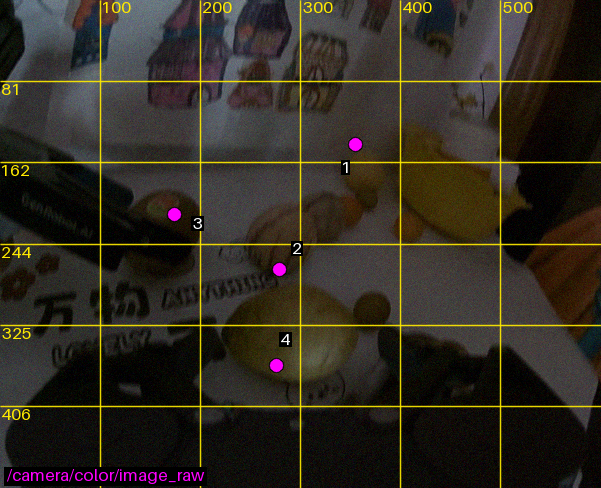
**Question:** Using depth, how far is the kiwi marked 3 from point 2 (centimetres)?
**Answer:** 8.6 centimeters.

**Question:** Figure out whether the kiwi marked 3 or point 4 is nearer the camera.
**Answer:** Point 4.

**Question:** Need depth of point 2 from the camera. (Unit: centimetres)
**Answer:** 21.9 centimeters.

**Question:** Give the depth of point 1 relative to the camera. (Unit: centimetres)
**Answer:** 40.6 centimeters.

